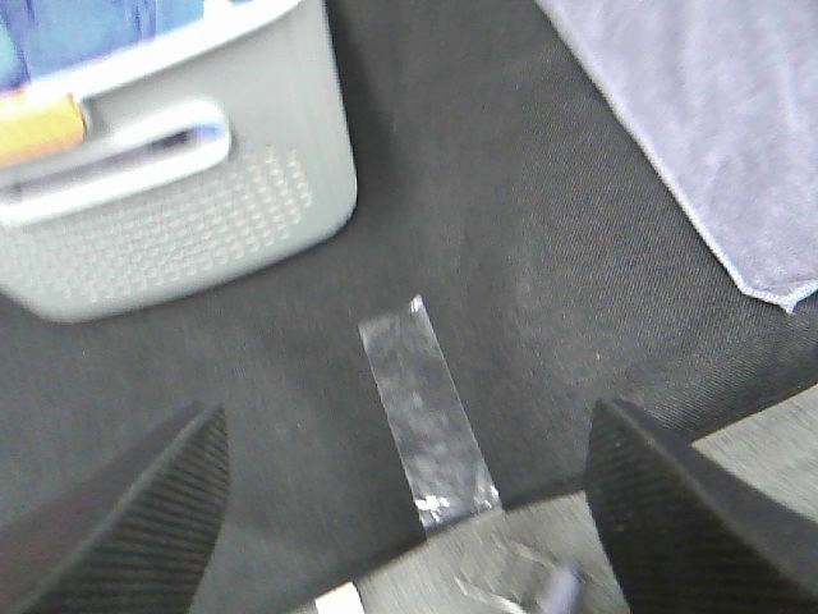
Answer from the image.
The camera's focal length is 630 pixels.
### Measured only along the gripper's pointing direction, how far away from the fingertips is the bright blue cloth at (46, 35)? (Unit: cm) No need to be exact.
Approximately 34 cm.

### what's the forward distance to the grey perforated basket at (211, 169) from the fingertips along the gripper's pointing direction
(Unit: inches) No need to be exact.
Close to 9 in.

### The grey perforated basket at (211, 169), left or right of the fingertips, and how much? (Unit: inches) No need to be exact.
4 in left, more or less.

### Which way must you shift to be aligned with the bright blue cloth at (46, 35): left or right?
For the bright blue cloth at (46, 35), it's left.

